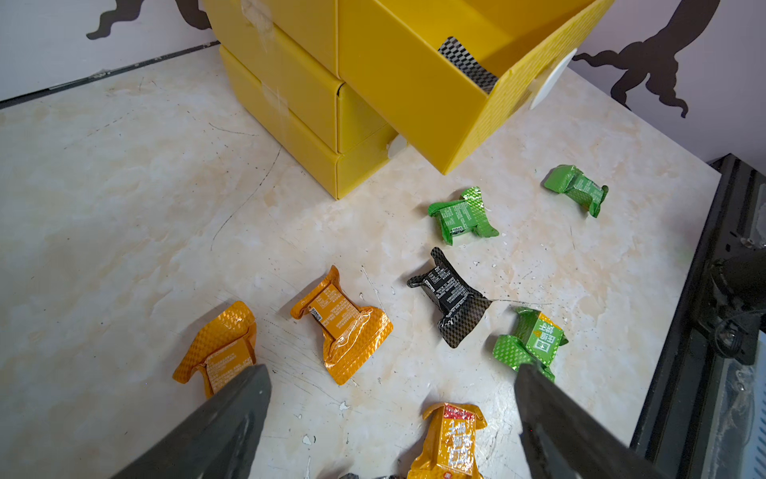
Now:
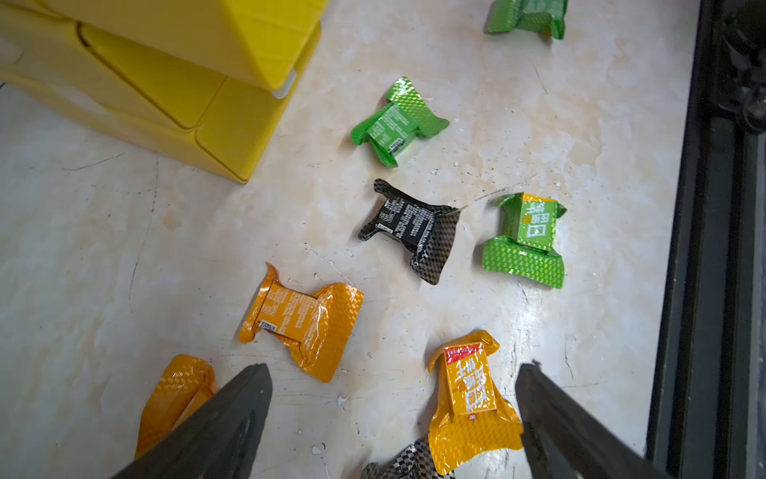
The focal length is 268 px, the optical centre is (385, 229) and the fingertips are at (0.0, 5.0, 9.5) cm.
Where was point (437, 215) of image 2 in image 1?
[470, 296]
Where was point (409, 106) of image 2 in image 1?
[473, 208]
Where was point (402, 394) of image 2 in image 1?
[394, 428]
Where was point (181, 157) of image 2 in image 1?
[303, 161]
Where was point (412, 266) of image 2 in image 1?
[438, 325]
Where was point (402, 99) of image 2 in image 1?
[470, 201]
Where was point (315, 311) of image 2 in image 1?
[354, 321]
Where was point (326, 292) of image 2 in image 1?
[367, 311]
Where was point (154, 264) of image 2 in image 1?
[244, 223]
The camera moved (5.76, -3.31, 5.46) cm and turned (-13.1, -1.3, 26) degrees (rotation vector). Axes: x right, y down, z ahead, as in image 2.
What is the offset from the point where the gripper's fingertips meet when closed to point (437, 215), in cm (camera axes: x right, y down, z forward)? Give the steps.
Same point in image 1: (470, 296)
Lens distortion: small
With the camera's turn undone = (470, 296) rotated by (13.1, 1.3, -26) degrees = (482, 191)
Disparity in x = 482 - 437 = 45 px
Pixels from centre = 482 - 385 = 97 px
Depth = (focal length * move right - pixels from centre * move ahead) / disparity = (268 * 5.76 - 97 * 5.46) / 45 = (1543.68 - 529.62) / 45 = 1014.06 / 45 = 22.5 cm
Right of the camera = (x - centre x) * depth / focal length = (437 - 385) * 22.5 / 268 = 4.4 cm
Down from the camera = (y - centre y) * depth / focal length = (215 - 229) * 22.5 / 268 = -1.2 cm
From the fingertips = (right, down, depth) - fingertips = (4.4, -1.2, 22.5) - (0.0, 5.0, 9.5) = (4.4, -6.2, 13.0) cm
Would the fingertips close on that exact spot? no
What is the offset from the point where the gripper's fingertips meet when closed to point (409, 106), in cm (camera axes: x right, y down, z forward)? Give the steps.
Same point in image 1: (473, 208)
Lens distortion: small
With the camera's turn undone = (473, 208) rotated by (13.1, 1.3, -26) degrees = (452, 104)
Disparity in x = 452 - 409 = 43 px
Pixels from centre = 452 - 385 = 67 px
Depth = (focal length * move right - pixels from centre * move ahead) / disparity = (268 * 5.76 - 67 * 5.46) / 43 = (1543.68 - 365.82) / 43 = 1177.86 / 43 = 27.4 cm
Right of the camera ≈ 2.4 cm
Down from the camera ≈ -11.7 cm
From the fingertips = (right, down, depth) - fingertips = (2.4, -11.7, 27.4) - (0.0, 5.0, 9.5) = (2.4, -16.7, 17.9) cm
Would the fingertips close on that exact spot? no
